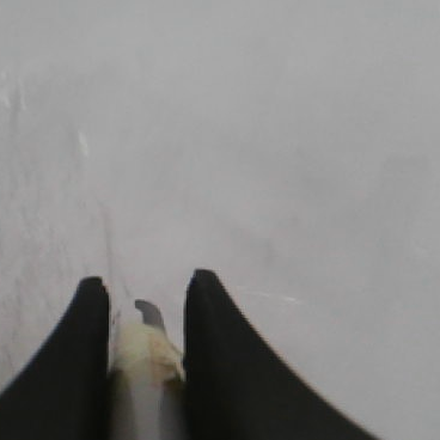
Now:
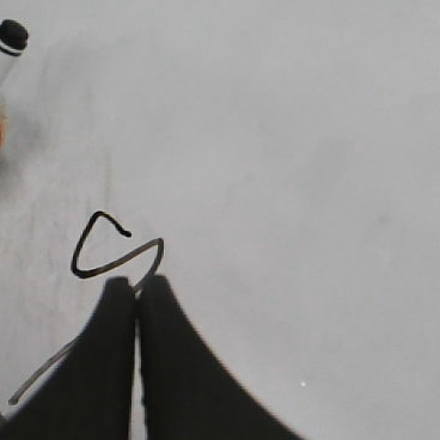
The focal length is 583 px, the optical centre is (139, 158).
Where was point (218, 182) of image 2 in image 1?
[247, 227]
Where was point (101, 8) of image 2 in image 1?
[72, 32]
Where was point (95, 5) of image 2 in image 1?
[65, 29]
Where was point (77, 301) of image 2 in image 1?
hidden
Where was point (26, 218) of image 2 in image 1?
[13, 301]
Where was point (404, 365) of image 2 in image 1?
out of view
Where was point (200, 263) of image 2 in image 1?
hidden
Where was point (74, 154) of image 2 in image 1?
[62, 213]
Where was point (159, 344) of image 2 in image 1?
on the gripper
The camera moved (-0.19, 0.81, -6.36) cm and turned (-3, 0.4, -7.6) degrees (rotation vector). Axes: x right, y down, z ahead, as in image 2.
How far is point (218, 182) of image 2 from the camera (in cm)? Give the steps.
In image 1: (247, 227)
Lens distortion: small
Without the rotation = (247, 227) rotated by (3, -0.4, 7.6) degrees = (234, 210)
Parallax in y = 210 - 182 = 28 px
Pixels from centre = 210 - 158 = 52 px
Depth = (focal length · move down - pixels from centre · move ahead) / parallax = (583 · 0.81 - 52 · (-6.36)) / 28 = (472.23 - (-330.72)) / 28 = 802.95 / 28 = 28.7 cm
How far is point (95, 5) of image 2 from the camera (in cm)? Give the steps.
In image 1: (65, 29)
Lens distortion: small
Without the rotation = (65, 29) rotated by (3, -0.4, 7.6) degrees = (80, -13)
Parallax in y = -13 - 5 = -18 px
Pixels from centre = -13 - 158 = -171 px
Depth = (focal length · move down - pixels from centre · move ahead) / parallax = (583 · 0.81 - (-171) · (-6.36)) / (-18) = (472.23 - 1087.56) / (-18) = -615.33 / (-18) = 34.2 cm
